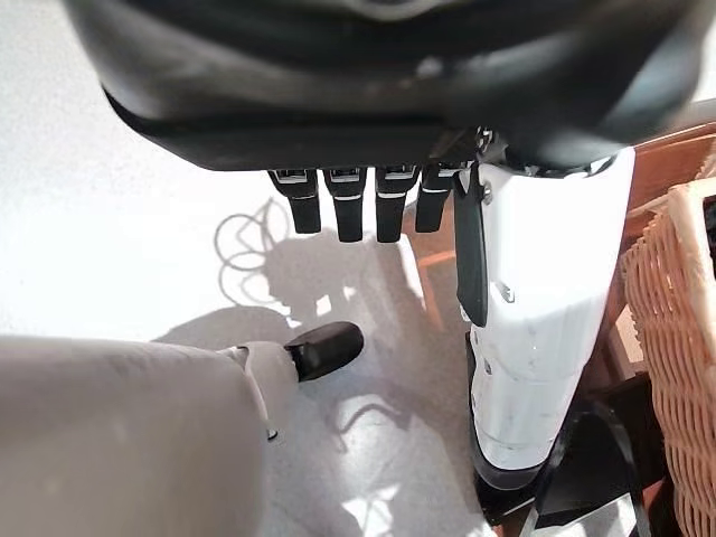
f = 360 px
<question>Give me the depth of pixel x=140, y=215.
A: 51.8 cm
B: 81.9 cm
C: 129.5 cm
D: 32.7 cm</question>
<answer>A</answer>
<question>Need the closer of pixel x=374, y=507 and pixel x=585, y=443 to the camera.
A: pixel x=585, y=443
B: pixel x=374, y=507</question>
<answer>A</answer>
<question>Camera distance of pixel x=64, y=307?
A: 22.0 cm
B: 47.5 cm</question>
<answer>B</answer>
<question>Now find how far pixel x=431, y=346 is from pixel x=374, y=507.
A: 47.5 cm
B: 23.0 cm</question>
<answer>B</answer>
